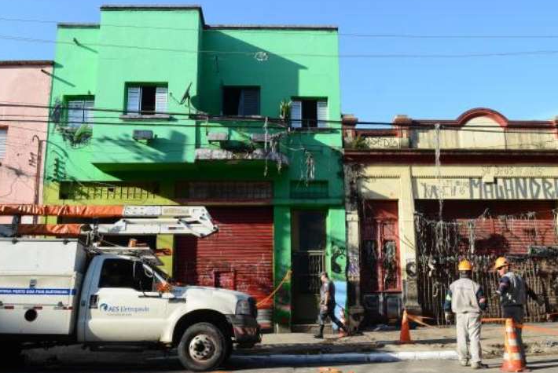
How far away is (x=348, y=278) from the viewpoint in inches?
628

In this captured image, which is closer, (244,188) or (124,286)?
(124,286)

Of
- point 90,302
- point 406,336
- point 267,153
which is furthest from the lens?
point 267,153

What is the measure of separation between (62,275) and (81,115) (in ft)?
28.4

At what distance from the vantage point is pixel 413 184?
16.7 meters

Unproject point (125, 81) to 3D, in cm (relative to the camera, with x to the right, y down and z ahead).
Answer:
(-453, -310, 1597)

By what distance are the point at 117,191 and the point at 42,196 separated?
2220mm

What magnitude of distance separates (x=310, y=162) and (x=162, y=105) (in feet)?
15.5

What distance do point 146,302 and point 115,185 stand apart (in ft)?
25.1

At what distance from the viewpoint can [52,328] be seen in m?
9.15

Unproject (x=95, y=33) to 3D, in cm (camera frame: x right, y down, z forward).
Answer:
(-578, -482, 1706)

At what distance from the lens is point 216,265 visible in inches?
636

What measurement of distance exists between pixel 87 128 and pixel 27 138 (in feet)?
6.45

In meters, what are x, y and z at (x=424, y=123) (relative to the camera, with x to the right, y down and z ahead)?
(4.57, -1.97, 17.08)

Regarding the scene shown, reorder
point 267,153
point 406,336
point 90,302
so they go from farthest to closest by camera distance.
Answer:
point 267,153
point 406,336
point 90,302

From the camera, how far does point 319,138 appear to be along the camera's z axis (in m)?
16.8

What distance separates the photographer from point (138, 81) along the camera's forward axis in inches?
630

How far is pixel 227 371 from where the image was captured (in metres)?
9.17

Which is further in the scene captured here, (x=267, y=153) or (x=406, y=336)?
(x=267, y=153)

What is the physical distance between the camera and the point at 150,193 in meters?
16.2

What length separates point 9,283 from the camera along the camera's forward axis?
9282 millimetres

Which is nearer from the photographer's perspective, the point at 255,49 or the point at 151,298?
the point at 151,298

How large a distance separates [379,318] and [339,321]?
238cm
